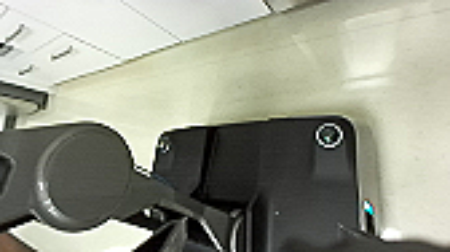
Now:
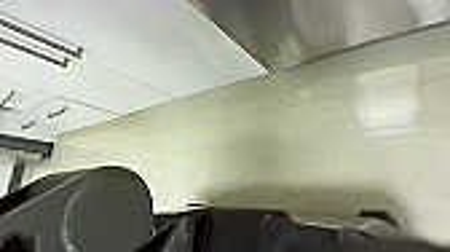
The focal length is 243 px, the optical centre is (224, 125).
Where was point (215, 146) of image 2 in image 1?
[217, 85]
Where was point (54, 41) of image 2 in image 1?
out of view
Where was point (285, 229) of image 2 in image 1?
[283, 124]
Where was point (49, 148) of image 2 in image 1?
[44, 99]
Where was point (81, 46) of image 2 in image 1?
out of view
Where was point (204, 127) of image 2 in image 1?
[207, 69]
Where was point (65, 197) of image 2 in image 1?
moved
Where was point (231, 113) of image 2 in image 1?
[233, 56]
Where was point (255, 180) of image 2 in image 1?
[253, 111]
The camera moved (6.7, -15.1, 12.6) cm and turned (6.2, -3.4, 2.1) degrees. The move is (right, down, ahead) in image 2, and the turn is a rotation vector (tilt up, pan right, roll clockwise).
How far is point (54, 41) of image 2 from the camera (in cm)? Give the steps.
In image 1: out of view, so can't triangulate
Estimated depth: about 71.7 cm
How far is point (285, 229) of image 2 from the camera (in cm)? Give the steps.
In image 1: (283, 124)
Lens distortion: small
Corrected for the turn = (283, 124) rotated by (-6.2, 3.4, -2.1) degrees = (299, 148)
Parallax in y = 148 - 229 = -81 px
Pixels from centre = 148 - 125 = 23 px
Depth = (focal length * move down - pixels from centre * move ahead) / parallax = (243 * (-15.1) - 23 * 12.6) / (-81) = (-3669.3 - 289.8) / (-81) = -3959.1 / (-81) = 48.9 cm
